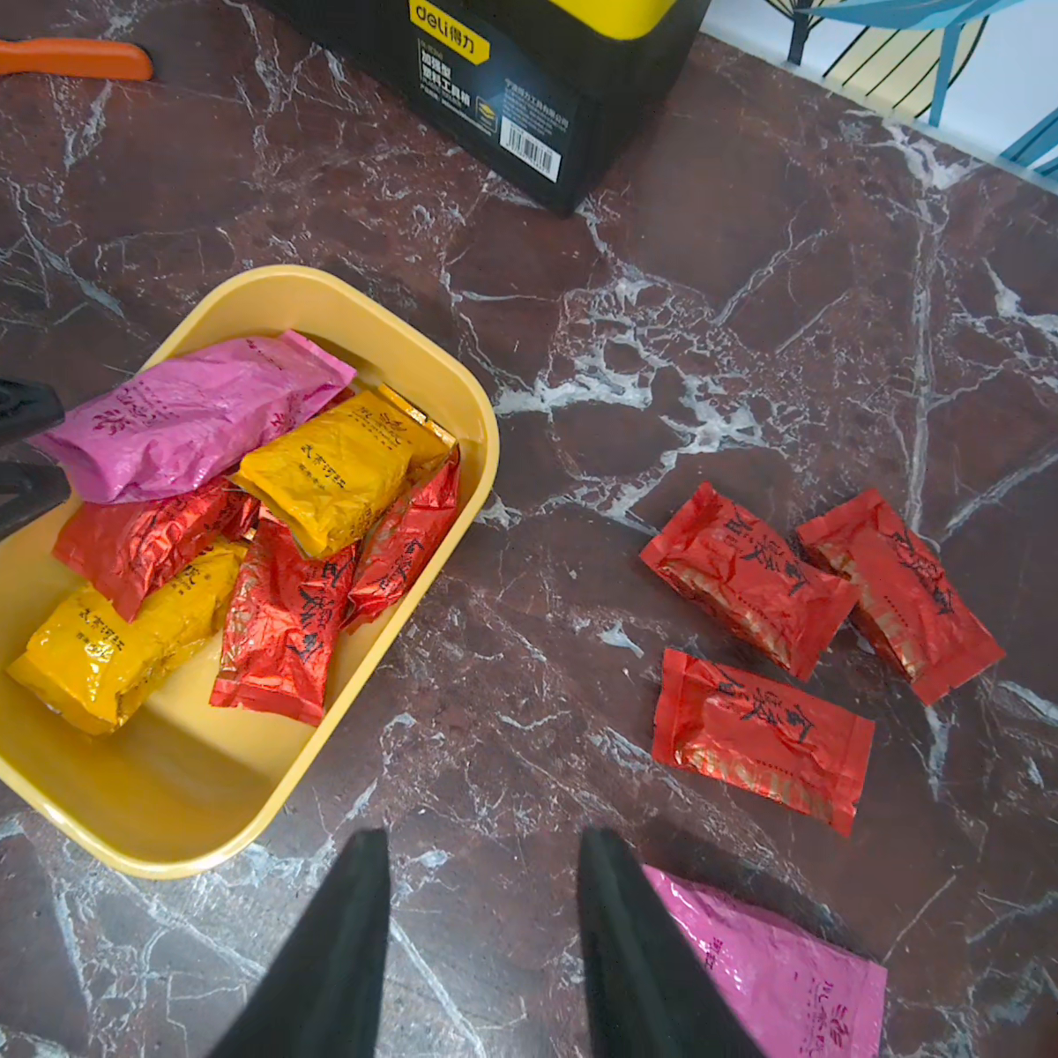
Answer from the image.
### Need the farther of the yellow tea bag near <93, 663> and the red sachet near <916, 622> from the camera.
red sachet

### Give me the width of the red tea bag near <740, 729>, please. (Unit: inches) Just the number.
2.0

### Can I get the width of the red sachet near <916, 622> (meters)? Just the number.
0.055

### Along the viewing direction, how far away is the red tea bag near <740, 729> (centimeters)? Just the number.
29.5

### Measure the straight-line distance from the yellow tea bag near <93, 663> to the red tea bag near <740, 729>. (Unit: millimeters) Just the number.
306

